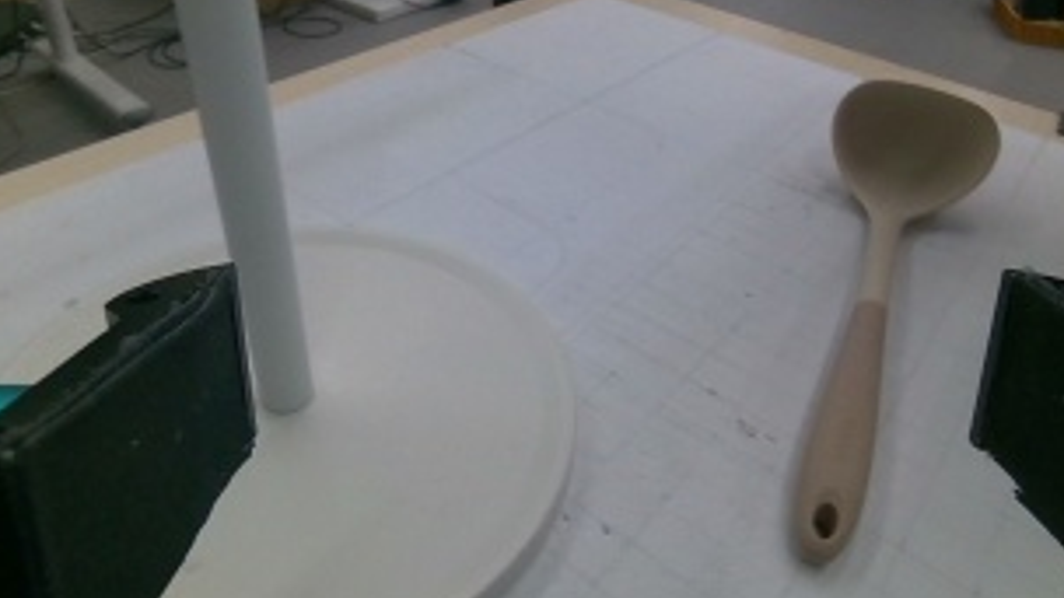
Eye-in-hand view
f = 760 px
1. The handle at x=841, y=438 — how wide is it in reality? (in centimetres) Tell me briefly.
Something like 2.2 centimetres.
2. If I'm looking through this camera, how far away is the spoon at x=915, y=138? (in centimetres) Answer in a sentence.
It's about 42.2 centimetres away.
3. Estimate the camera's range to the handle at x=841, y=438. (in centimetres) Tell me briefly.
Approximately 27.0 centimetres.
4. What's the length of the vector from the spoon at x=915, y=138 to the handle at x=841, y=438? (in centimetres) Answer in a sentence.
I get 22.5 centimetres.
